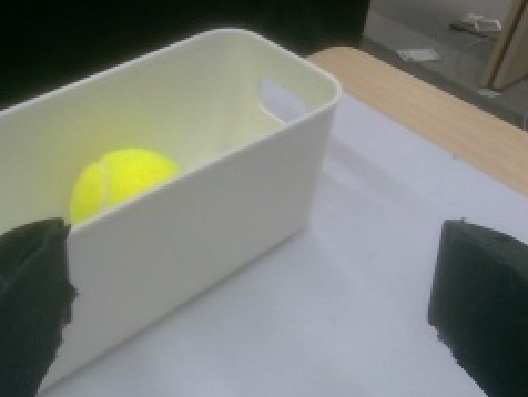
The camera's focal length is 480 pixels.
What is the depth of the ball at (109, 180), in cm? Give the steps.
True size ~ 5.2 cm
Edges: (72, 199), (160, 156)
Size in pixels = sqrt((160 - 72)**2 + (199 - 156)**2) = 98 px
Depth = focal length * true size / size in pixels = 480 * 5.2 / 98 = 25.5 cm
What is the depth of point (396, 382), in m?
0.231
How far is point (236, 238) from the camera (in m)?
0.251
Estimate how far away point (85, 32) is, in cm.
124.3
